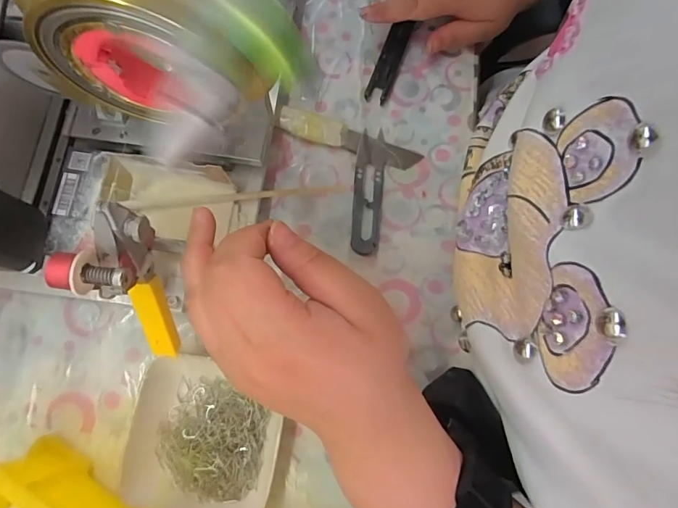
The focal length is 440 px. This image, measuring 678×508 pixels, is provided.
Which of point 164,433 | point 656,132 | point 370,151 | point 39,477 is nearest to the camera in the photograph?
point 656,132

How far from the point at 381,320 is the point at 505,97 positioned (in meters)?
0.237

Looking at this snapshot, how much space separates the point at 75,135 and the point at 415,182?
25.3 cm

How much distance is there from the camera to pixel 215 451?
0.290 m

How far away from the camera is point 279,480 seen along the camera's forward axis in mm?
298

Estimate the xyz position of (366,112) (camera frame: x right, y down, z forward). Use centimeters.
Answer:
(2.3, -11.6, 35.8)

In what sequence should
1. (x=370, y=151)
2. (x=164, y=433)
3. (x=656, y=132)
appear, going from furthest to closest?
(x=370, y=151)
(x=164, y=433)
(x=656, y=132)

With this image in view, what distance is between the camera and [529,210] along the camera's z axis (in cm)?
23.5

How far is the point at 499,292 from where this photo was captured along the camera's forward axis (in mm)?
269

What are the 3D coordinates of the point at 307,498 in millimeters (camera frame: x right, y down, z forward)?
(-21, 163, 296)

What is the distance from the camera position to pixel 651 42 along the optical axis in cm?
19.0

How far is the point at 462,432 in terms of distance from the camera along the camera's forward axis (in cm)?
26.3

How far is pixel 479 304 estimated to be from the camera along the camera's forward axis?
261mm

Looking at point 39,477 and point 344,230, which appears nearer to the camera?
point 39,477

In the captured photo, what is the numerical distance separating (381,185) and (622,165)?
0.548ft

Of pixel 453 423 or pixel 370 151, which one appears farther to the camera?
pixel 370 151

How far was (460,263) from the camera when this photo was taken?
287 mm

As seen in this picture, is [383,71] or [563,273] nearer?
[563,273]

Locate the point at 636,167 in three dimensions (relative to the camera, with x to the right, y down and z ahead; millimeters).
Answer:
(137, -40, 205)

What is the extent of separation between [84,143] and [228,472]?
0.812 ft

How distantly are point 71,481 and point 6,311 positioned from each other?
13.6 cm

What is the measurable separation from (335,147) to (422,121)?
0.076m

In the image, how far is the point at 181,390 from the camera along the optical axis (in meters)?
0.307
